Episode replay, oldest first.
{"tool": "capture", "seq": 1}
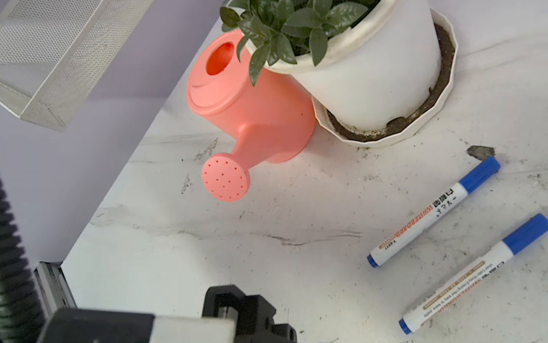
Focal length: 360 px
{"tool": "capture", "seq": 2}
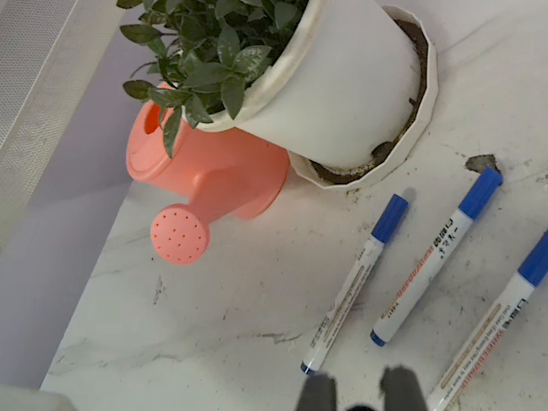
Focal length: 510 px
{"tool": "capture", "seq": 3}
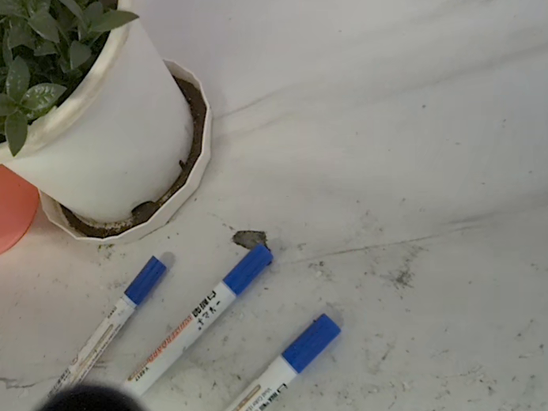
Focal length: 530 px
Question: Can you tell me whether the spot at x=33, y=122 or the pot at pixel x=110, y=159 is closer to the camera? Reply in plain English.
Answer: The nearer one is the spot at x=33, y=122.

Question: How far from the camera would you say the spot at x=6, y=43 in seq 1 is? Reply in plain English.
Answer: Estimated at 52.7 centimeters.

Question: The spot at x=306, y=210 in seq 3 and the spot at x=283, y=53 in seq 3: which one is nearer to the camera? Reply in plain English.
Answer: The spot at x=306, y=210 in seq 3 sits closer.

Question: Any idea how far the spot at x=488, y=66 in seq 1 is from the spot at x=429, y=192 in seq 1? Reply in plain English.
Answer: Around 12.9 centimeters.

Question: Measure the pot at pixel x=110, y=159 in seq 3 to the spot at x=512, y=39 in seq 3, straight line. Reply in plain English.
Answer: They're about 25.6 centimeters apart.

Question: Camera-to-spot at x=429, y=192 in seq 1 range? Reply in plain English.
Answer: Around 31.2 centimeters.

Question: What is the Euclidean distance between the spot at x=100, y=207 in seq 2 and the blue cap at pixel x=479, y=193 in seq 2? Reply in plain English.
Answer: 59.1 centimeters

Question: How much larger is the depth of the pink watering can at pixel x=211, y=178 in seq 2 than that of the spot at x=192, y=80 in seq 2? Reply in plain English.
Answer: The pink watering can at pixel x=211, y=178 in seq 2 is 16.7 centimeters farther back.

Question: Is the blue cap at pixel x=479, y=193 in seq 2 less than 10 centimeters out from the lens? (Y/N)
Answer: N

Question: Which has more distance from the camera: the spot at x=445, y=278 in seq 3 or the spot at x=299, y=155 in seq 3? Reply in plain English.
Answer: The farther one is the spot at x=299, y=155 in seq 3.

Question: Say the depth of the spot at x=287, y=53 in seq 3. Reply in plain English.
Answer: I'd say 44.1 centimeters.

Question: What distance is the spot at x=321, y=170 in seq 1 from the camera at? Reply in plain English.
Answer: 39.7 centimeters or so.

